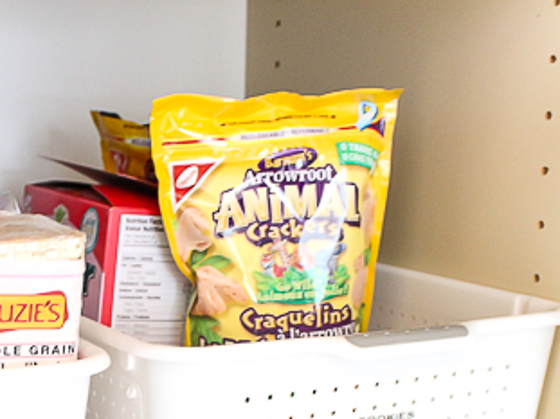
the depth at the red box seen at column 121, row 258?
113.9 centimetres

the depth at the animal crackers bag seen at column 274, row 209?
111.1 centimetres

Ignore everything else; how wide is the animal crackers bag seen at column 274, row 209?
16.5 centimetres

